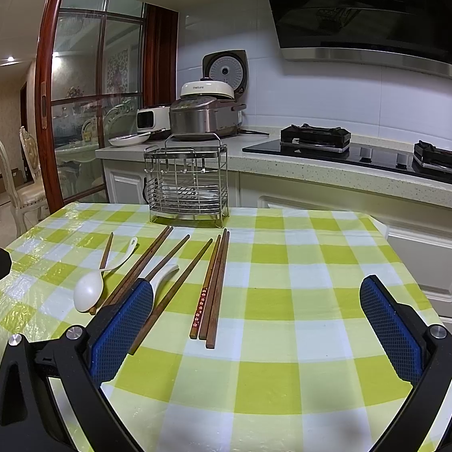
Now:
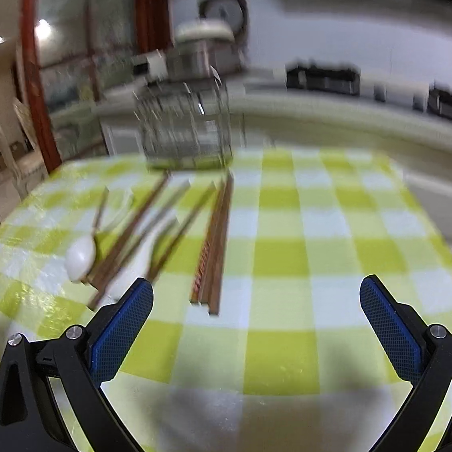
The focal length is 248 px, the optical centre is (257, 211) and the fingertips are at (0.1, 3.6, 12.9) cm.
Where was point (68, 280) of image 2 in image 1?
[75, 309]
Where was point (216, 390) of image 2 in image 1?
[210, 409]
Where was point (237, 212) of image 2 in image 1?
[232, 265]
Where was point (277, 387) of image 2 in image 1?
[264, 407]
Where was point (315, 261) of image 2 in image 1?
[300, 308]
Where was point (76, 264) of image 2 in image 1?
[83, 296]
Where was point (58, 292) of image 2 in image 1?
[64, 318]
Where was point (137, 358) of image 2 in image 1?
[138, 379]
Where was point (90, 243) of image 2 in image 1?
[99, 280]
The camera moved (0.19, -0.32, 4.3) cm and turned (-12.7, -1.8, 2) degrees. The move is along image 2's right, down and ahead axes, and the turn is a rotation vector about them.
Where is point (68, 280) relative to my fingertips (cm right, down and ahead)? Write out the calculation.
Same point in image 1: (75, 309)
Lens distortion: significant, but it mostly cancels in the depth
Corrected for the turn = (75, 309) rotated by (12.7, 1.8, -2) degrees = (99, 254)
Disparity in x = 99 - 68 = 31 px
Pixels from centre = 99 - 257 = -158 px
Depth = (focal length * move right - pixels from centre * move ahead) / disparity = (248 * 0.19 - (-158) * 4.3) / 31 = (47.12 - (-679.4)) / 31 = 726.52 / 31 = 23.4 cm
Right of the camera: about -23.7 cm
Down from the camera: about 8.8 cm
From the fingertips = (right, down, depth) - fingertips = (-23.7, 8.8, 23.4) - (0.1, 3.6, 12.9) = (-23.8, 5.2, 10.5) cm
Between the fingers? no
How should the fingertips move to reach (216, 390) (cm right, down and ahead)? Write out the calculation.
Same point in image 1: (210, 409)
Lens distortion: too large to triangulate
Estimated depth: about 14.7 cm
Right of the camera: about -3.0 cm
Down from the camera: about 13.3 cm
From the fingertips = (right, down, depth) - fingertips = (-3.0, 13.3, 14.7) - (0.1, 3.6, 12.9) = (-3.1, 9.7, 1.8) cm
Between the fingers? no
